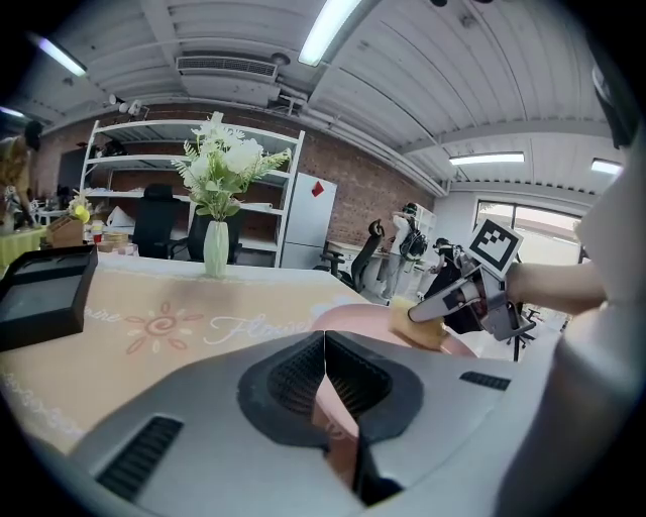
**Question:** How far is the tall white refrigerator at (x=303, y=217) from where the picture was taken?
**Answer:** Around 177 centimeters.

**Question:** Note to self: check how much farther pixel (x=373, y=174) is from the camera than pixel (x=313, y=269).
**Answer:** Around 80 centimeters.

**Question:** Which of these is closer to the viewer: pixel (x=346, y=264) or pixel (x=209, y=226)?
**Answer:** Pixel (x=209, y=226).

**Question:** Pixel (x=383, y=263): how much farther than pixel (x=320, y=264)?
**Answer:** Around 62 centimeters.

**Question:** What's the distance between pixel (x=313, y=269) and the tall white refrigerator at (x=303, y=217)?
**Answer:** Around 64 centimeters.

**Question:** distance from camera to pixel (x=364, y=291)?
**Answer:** Around 263 centimeters.

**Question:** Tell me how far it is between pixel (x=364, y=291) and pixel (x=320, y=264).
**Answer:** Around 112 centimeters.

